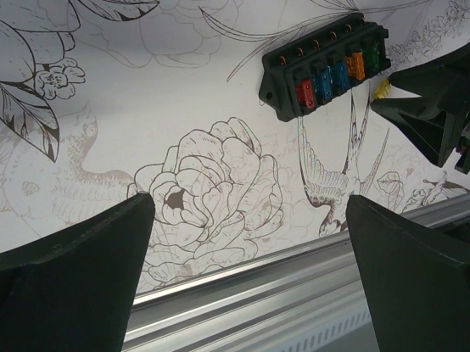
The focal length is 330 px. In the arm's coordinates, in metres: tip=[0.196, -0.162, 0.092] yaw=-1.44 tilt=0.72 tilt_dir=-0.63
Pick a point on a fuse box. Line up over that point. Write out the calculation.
Fuse box: at (325, 75)
Where the gripper would land: (174, 145)
Offset right in the image ≈ 0.095 m
Offset up in the image ≈ 0.043 m
Image right, in the arm's axes = (cos(yaw), sin(yaw)) = (cos(-1.44), sin(-1.44)) = (0.130, -0.991)
Image up, in the arm's axes = (-sin(yaw), cos(yaw)) = (0.991, 0.130)
Move = offset right × image right + offset up × image up = 0.095 × (0.130, -0.991) + 0.043 × (0.991, 0.130) = (0.055, -0.089) m
Target = tip + move = (0.196, -0.162) + (0.055, -0.089) = (0.251, -0.251) m
Distance to move = √(0.055² + (-0.089)²) = 0.105 m
Lined up already (within 0.02 m)? 0.105 ≥ 0.02, so no
